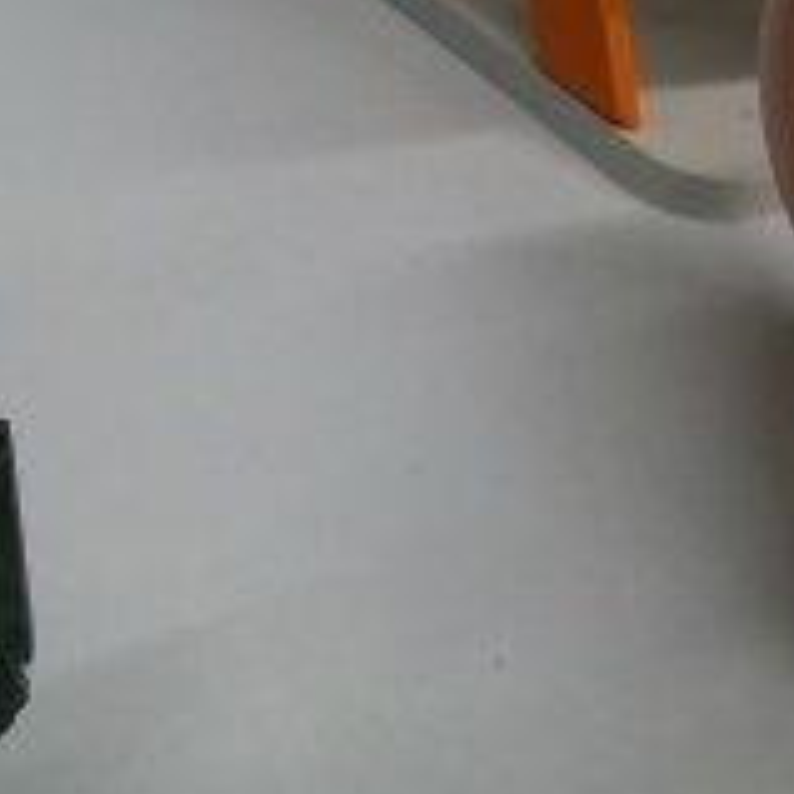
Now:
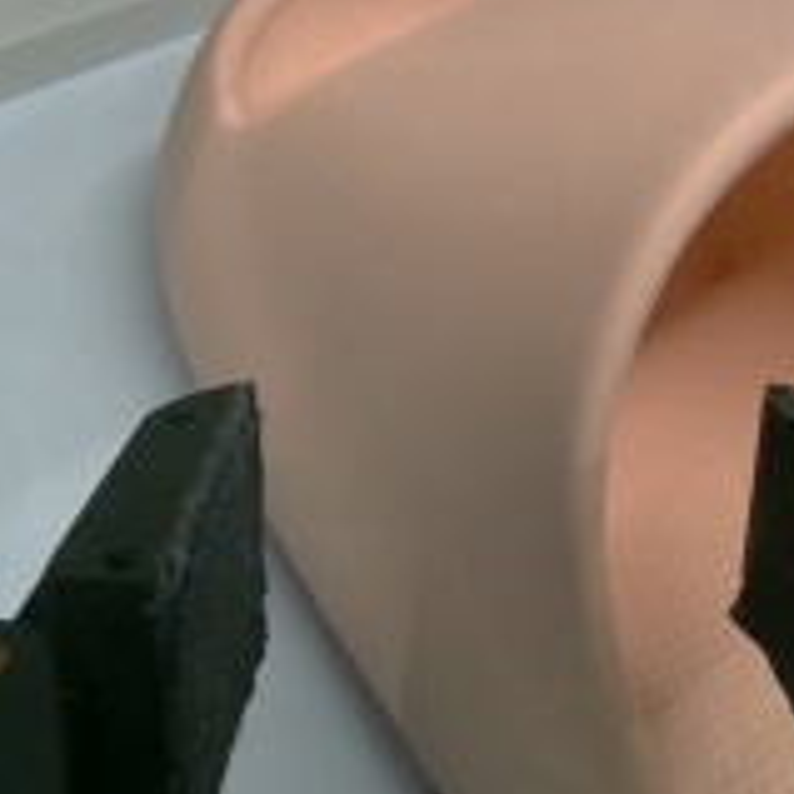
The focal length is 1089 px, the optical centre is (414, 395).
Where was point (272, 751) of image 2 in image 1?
out of view
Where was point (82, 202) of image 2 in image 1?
out of view
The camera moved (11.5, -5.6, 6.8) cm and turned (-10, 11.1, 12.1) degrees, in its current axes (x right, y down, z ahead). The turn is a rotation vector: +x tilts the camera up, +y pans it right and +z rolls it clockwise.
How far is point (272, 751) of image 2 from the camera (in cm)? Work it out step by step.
Match in image 1: out of view, so can't triangulate
Estimated depth ≈ 13.8 cm
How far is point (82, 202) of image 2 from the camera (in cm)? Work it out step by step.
Match in image 1: out of view, so can't triangulate
Estimated depth ≈ 20.3 cm
